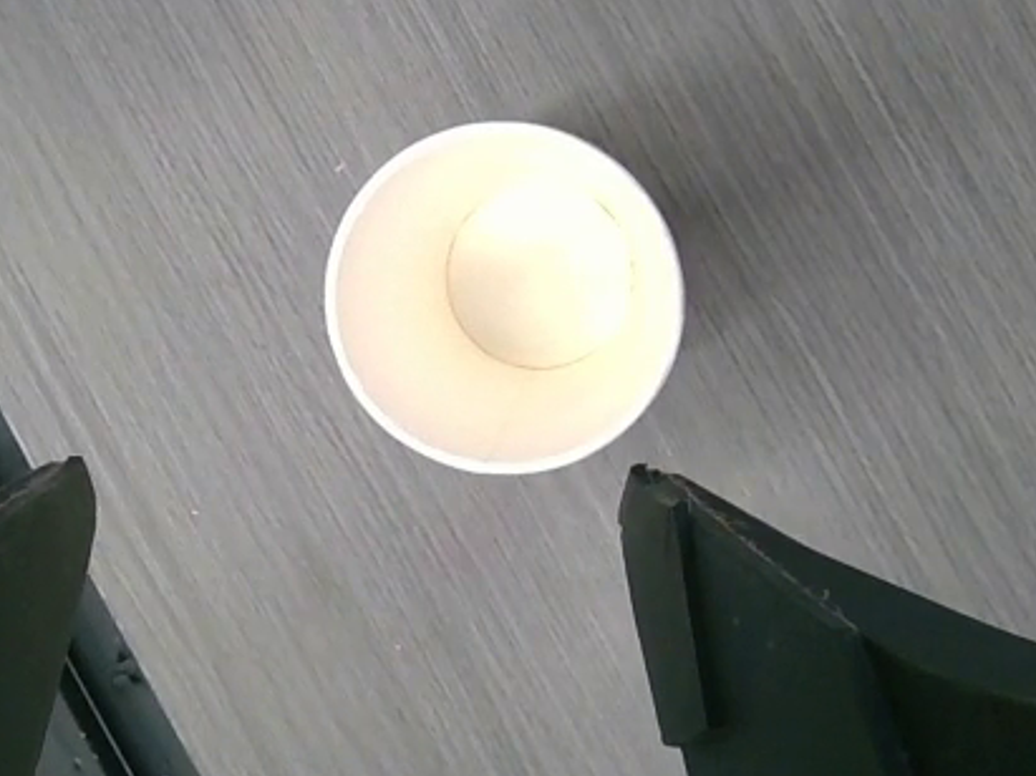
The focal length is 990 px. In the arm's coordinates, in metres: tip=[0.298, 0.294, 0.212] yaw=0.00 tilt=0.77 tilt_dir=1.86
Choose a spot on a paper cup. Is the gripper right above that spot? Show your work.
Paper cup: at (505, 306)
Going straight down, the gripper lands at: (519, 350)
Gap right in the picture ≈ -0.005 m
Gap up in the picture ≈ 0.015 m
Picture right, in the arm's axes = (cos(yaw), sin(yaw)) = (cos(0.00), sin(0.00)) = (1.000, 0.000)
Picture up, in the arm's axes = (-sin(yaw), cos(yaw)) = (0.000, 1.000)
Move = gap right × picture right + gap up × picture up = -0.005 × (1.000, 0.000) + 0.015 × (0.000, 1.000) = (-0.005, 0.015) m
New position = tip + move = (0.298, 0.294) + (-0.005, 0.015) = (0.293, 0.309) m
Length of the move = √((-0.005)² + 0.015²) = 0.016 m
Lined up (within 0.02 m)? 0.016 < 0.02, so yes
